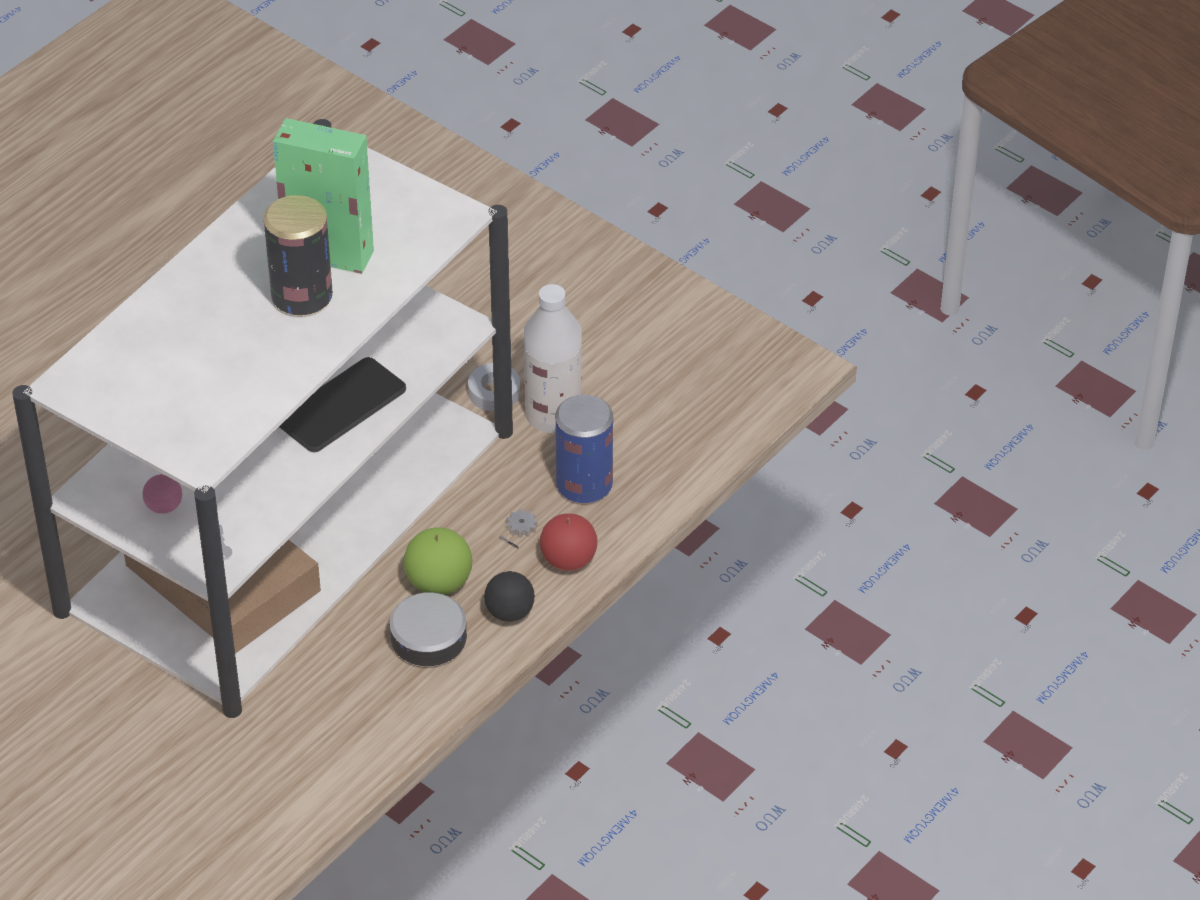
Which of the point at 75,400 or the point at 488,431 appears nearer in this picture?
the point at 75,400

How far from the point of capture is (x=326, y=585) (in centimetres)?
376.0

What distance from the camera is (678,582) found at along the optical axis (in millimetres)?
4651

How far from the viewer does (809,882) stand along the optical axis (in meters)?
4.309

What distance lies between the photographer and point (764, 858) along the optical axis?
433.4 centimetres

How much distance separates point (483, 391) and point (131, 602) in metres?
0.501

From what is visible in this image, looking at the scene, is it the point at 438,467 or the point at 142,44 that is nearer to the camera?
the point at 438,467

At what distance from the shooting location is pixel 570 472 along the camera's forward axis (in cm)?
381.4

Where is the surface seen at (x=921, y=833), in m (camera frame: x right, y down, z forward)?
(0.421, 0.503, 4.362)

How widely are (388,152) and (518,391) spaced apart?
0.466 metres

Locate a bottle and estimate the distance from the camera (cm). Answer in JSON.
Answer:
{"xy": [551, 358], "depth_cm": 383.5}

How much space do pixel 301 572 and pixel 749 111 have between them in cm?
183.6

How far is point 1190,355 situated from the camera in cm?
495.2

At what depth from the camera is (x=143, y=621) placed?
12.217 ft

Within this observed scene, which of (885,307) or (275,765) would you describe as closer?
(275,765)

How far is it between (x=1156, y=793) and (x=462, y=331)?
1238 mm

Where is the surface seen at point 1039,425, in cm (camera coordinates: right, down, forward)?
(64.1, -3.6, 485.5)

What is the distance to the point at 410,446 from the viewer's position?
3904 millimetres
